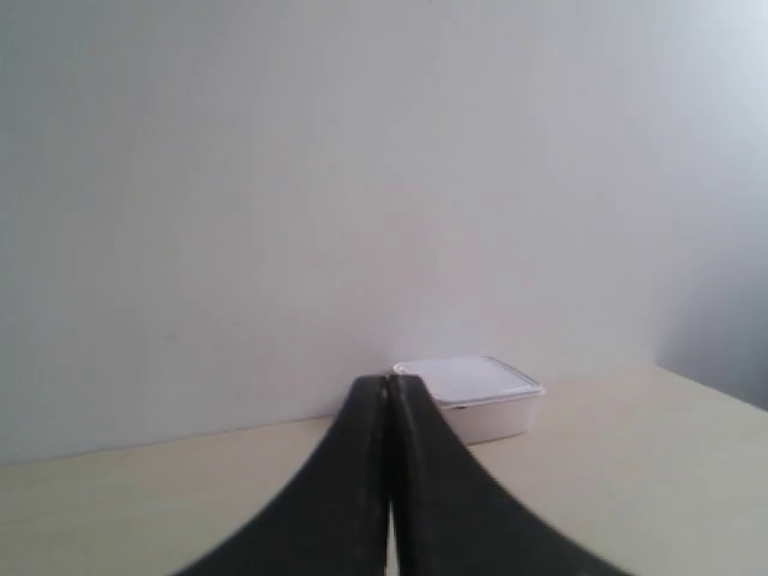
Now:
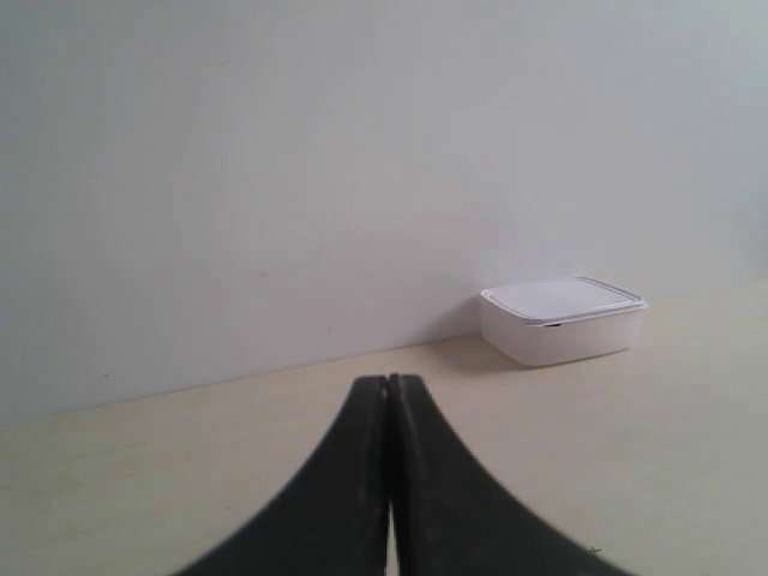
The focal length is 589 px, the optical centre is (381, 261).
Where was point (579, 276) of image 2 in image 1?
[485, 356]
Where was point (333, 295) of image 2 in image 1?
[244, 362]
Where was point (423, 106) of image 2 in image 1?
[352, 185]
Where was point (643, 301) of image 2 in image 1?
[541, 387]
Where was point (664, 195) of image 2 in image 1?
[565, 285]
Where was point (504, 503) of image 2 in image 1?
on the gripper
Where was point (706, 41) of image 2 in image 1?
[609, 152]
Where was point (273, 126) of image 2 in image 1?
[201, 190]
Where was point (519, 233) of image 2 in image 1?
[432, 311]
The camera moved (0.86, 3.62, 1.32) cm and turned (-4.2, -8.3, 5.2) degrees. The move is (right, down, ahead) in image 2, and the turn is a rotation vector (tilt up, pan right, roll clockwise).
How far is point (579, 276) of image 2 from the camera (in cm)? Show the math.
In image 1: (485, 356)
Lens distortion: small
Without the rotation = (485, 356) rotated by (4.2, 8.3, -5.2) degrees = (581, 301)
Disparity in y = 301 - 276 = 25 px
Pixels from centre = 301 - 261 = 40 px
Depth = (focal length * move down - pixels from centre * move ahead) / disparity = (589 * 3.62 - 40 * 1.32) / 25 = (2132.18 - 52.8) / 25 = 2079.38 / 25 = 83.2 cm
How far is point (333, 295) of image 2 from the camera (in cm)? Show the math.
In image 1: (244, 362)
Lens distortion: small
Without the rotation = (244, 362) rotated by (4.2, 8.3, -5.2) degrees = (340, 324)
Disparity in y = 324 - 295 = 29 px
Pixels from centre = 324 - 261 = 63 px
Depth = (focal length * move down - pixels from centre * move ahead) / disparity = (589 * 3.62 - 63 * 1.32) / 29 = (2132.18 - 83.16) / 29 = 2049.02 / 29 = 70.7 cm
